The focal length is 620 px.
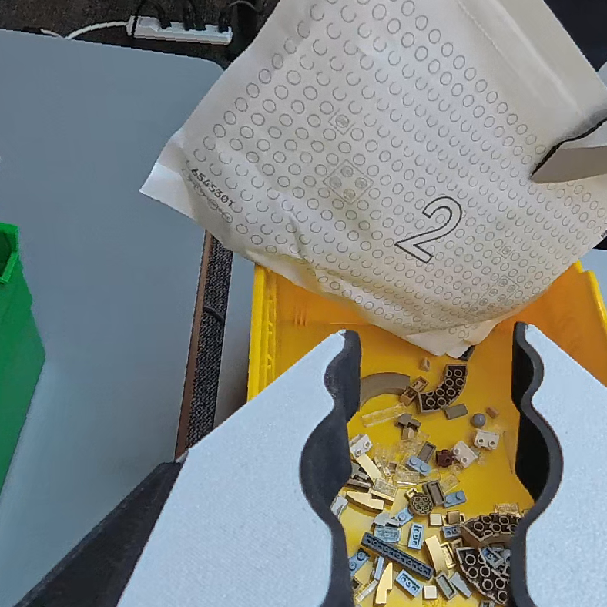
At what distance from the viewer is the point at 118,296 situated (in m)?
0.473

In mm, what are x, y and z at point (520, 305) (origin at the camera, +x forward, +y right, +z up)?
(397, 149, -1)

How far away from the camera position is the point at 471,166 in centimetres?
33.0

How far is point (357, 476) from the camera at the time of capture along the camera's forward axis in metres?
0.387

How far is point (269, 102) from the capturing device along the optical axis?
1.039 feet

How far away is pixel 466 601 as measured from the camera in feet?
1.116

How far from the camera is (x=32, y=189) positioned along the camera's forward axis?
532 mm

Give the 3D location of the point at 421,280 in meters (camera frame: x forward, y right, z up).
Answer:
(0.375, 0.077, 0.013)

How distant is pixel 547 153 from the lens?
31.9 cm

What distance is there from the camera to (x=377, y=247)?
1.182 ft

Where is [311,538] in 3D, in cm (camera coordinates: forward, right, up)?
(7.9, 0.2, -3.1)

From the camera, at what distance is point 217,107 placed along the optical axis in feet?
1.054
